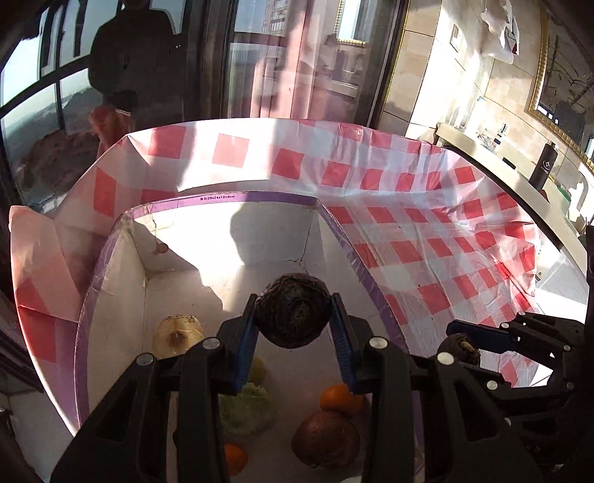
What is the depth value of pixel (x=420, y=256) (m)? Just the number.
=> 0.411
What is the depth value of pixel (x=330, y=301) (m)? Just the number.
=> 0.113
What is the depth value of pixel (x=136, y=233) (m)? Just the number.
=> 0.227
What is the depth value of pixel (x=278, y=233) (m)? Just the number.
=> 0.304
